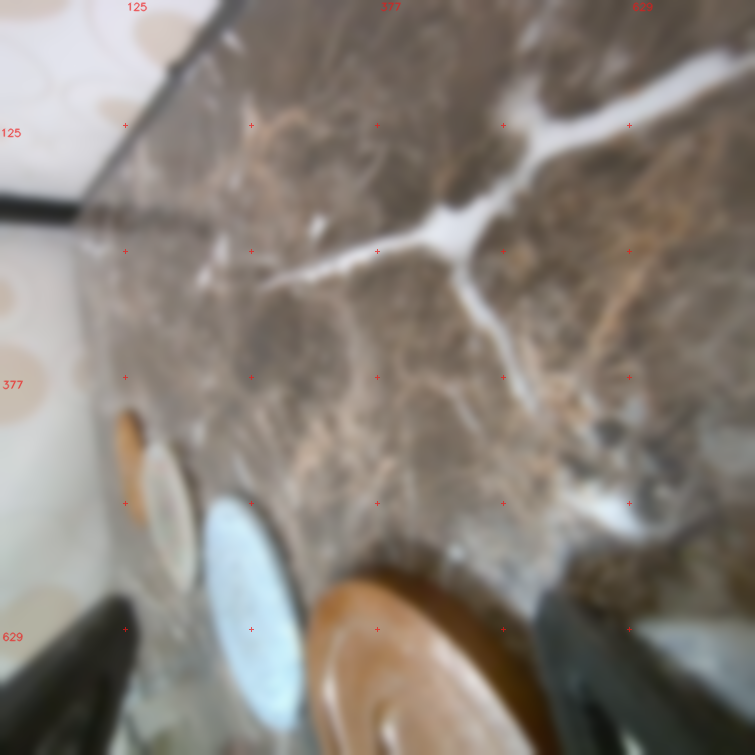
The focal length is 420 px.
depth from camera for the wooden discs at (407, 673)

121 mm.

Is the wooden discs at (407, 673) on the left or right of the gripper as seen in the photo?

Right.

